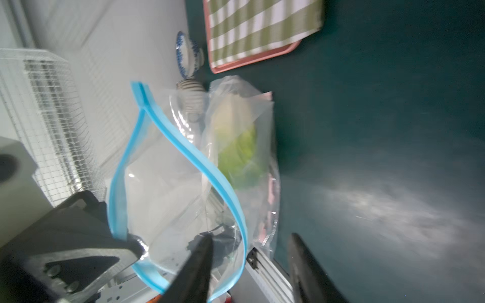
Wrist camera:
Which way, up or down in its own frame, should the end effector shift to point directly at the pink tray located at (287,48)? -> Up.
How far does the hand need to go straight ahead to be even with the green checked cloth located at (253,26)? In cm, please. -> 28.9 cm.
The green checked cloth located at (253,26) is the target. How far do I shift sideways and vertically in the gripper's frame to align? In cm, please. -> 0.7 cm to the right, 13.2 cm up.
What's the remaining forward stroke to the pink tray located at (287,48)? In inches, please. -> 9.0 in.
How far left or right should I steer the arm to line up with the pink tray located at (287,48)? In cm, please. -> 5.7 cm to the right.
